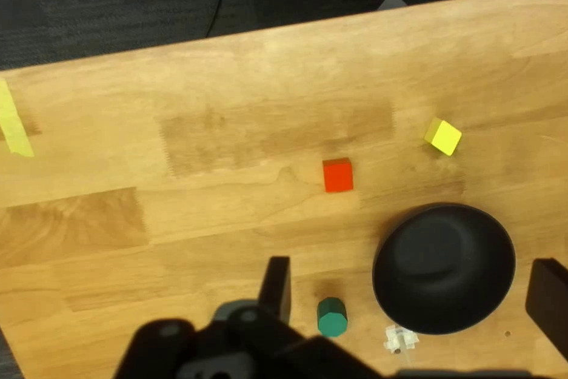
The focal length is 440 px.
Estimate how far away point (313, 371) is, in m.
0.087
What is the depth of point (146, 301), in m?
0.591
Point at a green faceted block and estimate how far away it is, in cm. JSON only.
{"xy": [332, 317], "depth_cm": 56.8}
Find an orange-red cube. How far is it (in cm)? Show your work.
Pixel: (339, 176)
Edge pixels: (336, 159), (340, 191)
Span in the image = √((340 - 336)² + (191 - 159)²) = 32 px
Real span ≈ 3.9 cm
Depth = focal length · real span / span in the image = 440 · 3.9 / 32 = 53.6 cm
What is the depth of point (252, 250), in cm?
57.2
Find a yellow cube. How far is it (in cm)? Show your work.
Pixel: (445, 136)
Edge pixels: (429, 127), (457, 145)
Span in the image = √((457 - 429)² + (145 - 127)²) = 33 px
Real span ≈ 3.8 cm
Depth = focal length · real span / span in the image = 440 · 3.8 / 33 = 50.7 cm
